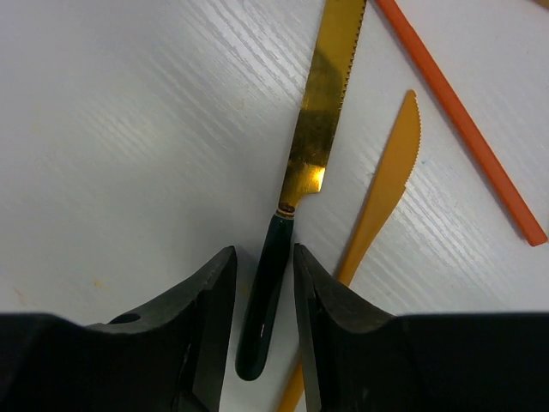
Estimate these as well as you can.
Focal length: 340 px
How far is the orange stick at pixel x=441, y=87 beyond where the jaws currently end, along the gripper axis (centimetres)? 3.5 cm.
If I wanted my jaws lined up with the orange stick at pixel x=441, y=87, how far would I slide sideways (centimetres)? 6.8 cm to the right.
